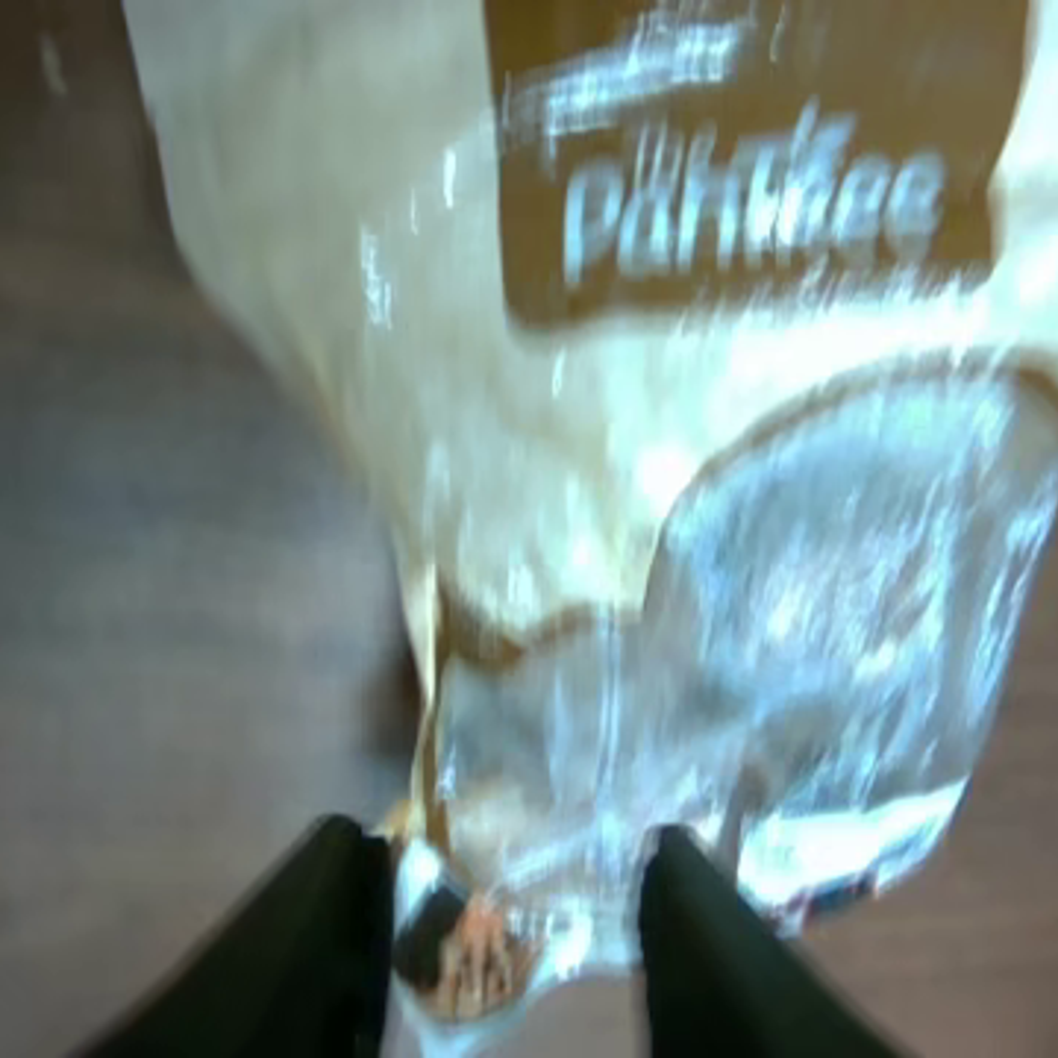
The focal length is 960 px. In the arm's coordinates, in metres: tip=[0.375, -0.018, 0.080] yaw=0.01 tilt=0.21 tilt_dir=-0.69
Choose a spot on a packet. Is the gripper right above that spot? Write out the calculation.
Packet: at (662, 260)
Where the gripper would land: (433, 516)
Offset right in the image: about 0.032 m
Offset up in the image: about 0.040 m
Image right, in the arm's axes = (cos(yaw), sin(yaw)) = (cos(0.01), sin(0.01)) = (1.000, 0.010)
Image up, in the arm's axes = (-sin(yaw), cos(yaw)) = (-0.010, 1.000)
Move = offset right * image right + offset up * image up = 0.032 * (1.000, 0.010) + 0.040 * (-0.010, 1.000) = (0.032, 0.040) m
Target = tip + move = (0.375, -0.018) + (0.032, 0.040) = (0.407, 0.022) m
Length of the move = sqrt(0.032^2 + 0.040^2) = 0.051 m
Lined up (within 0.02 m)? 0.051 >= 0.02, so no
